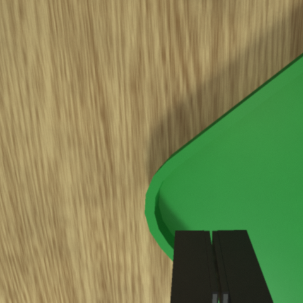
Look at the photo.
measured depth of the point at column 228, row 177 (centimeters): 17.2
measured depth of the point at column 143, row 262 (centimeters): 20.9
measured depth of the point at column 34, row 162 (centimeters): 20.8
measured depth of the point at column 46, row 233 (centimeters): 22.4
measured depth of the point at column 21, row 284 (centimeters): 24.4
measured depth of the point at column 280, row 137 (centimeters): 15.8
